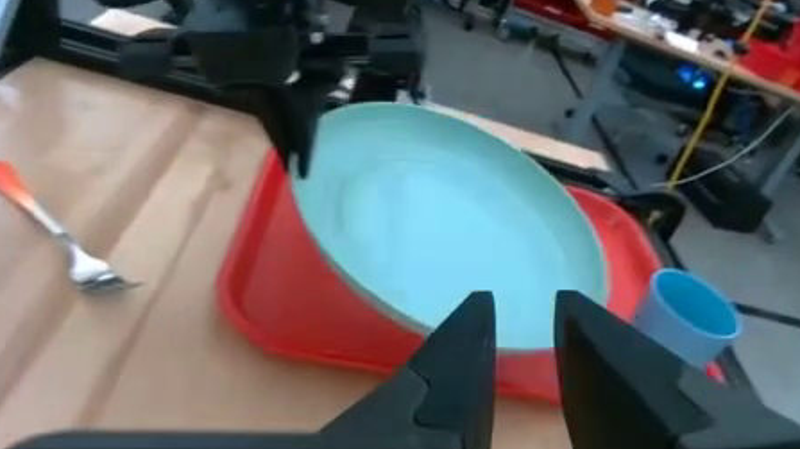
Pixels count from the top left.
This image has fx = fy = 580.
fingertip-to-blue cup at (700,310) distance - 42 centimeters
lateral correction for the fork at (95,276) - 27 centimeters left
tool tip to the fork at (95,276) along axis - 27 centimeters
